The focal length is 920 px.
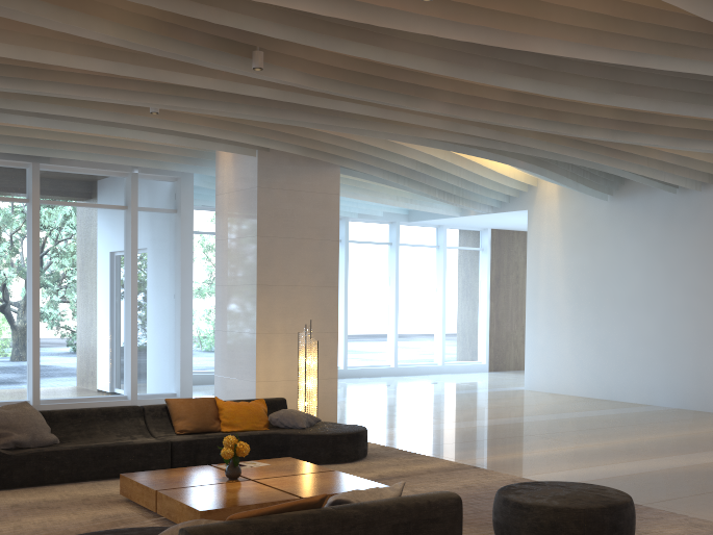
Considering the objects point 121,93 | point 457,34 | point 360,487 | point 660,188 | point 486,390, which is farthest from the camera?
point 486,390

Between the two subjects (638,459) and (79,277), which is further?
(79,277)

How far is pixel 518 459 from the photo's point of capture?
9765 millimetres

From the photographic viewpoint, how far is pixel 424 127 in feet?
33.7

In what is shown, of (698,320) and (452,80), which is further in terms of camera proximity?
(698,320)

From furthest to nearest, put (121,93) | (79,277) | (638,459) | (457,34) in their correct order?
(79,277)
(638,459)
(121,93)
(457,34)

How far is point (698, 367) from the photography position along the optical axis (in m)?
14.5

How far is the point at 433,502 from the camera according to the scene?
5077 millimetres

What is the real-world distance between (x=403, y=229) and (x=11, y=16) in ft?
50.6

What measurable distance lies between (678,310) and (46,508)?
1092 centimetres

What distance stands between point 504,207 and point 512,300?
4911mm

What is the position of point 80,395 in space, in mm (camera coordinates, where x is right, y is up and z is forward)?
(-3954, -1835, 13304)

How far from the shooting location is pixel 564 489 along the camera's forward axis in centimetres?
635

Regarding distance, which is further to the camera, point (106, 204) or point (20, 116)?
point (106, 204)

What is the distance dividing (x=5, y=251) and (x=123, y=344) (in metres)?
2.08

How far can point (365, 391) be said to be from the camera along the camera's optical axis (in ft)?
56.0

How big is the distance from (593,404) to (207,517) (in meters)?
10.3

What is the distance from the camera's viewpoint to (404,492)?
793 cm

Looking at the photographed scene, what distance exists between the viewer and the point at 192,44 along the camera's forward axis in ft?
23.5

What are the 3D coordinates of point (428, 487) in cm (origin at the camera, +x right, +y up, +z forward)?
(65, -198, 816)

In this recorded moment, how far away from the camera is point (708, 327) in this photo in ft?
47.3

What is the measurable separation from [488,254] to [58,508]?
16.4m

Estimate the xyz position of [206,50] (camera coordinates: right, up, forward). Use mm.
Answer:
(-1141, 1651, 7259)
